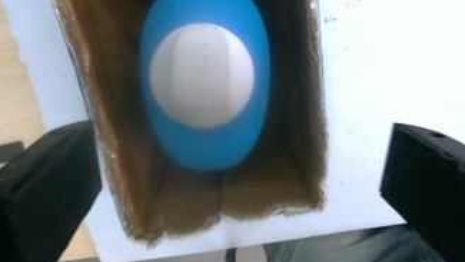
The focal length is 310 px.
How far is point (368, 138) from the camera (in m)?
0.30
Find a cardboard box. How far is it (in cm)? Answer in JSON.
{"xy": [173, 199], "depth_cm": 17.6}
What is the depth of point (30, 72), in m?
0.30
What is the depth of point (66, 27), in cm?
12.4
